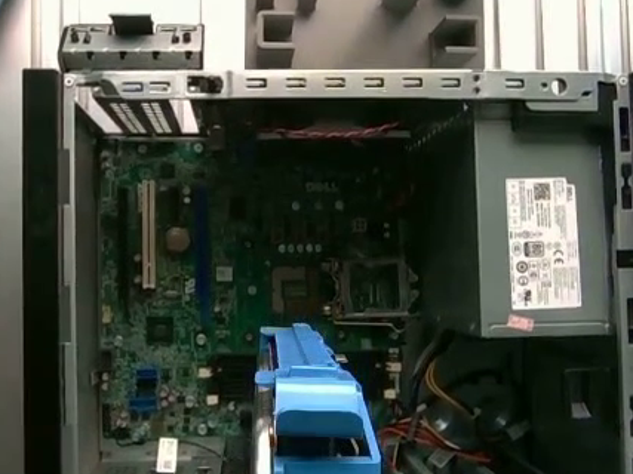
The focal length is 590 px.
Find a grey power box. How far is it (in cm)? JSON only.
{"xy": [513, 242], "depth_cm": 34.3}
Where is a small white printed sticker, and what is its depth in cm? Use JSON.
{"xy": [168, 451], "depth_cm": 42.1}
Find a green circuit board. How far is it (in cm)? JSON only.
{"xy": [233, 242], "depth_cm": 47.5}
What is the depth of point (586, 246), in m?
0.344
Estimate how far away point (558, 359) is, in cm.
44.0
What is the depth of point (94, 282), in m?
0.438
